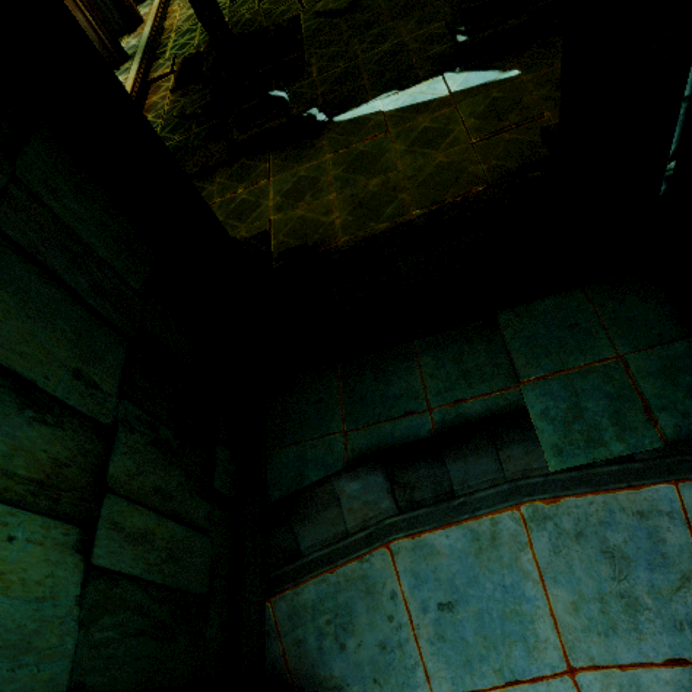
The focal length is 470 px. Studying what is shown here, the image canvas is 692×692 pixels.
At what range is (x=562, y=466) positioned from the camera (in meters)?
3.36

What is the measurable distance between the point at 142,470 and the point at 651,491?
3437 mm

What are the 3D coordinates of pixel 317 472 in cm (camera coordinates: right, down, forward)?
(-24, 114, 407)

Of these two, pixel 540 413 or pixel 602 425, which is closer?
pixel 602 425

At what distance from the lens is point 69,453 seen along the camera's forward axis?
8.30 ft

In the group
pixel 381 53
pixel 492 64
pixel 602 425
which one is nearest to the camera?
pixel 602 425

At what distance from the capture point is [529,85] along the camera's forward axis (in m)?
7.57

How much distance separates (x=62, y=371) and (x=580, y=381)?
11.9 ft

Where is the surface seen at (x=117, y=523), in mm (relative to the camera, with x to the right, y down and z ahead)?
(-1322, 1042, 2667)

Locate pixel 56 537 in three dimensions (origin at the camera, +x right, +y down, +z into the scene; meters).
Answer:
(-1.43, 0.96, 2.28)

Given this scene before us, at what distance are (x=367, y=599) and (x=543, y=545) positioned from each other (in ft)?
4.39

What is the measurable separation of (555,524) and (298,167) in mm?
7299

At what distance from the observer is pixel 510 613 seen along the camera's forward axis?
2928mm

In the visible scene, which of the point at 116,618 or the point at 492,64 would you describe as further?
the point at 492,64

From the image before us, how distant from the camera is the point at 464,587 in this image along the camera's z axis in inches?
123

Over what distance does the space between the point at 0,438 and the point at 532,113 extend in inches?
297

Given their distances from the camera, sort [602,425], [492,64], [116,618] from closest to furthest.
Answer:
[116,618] < [602,425] < [492,64]

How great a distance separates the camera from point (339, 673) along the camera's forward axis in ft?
10.1

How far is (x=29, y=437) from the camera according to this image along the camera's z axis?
2.35 metres

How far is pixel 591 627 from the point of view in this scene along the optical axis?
108 inches

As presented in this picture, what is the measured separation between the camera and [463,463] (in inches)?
144

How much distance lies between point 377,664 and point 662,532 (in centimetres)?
212

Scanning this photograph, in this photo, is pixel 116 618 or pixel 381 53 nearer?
pixel 116 618
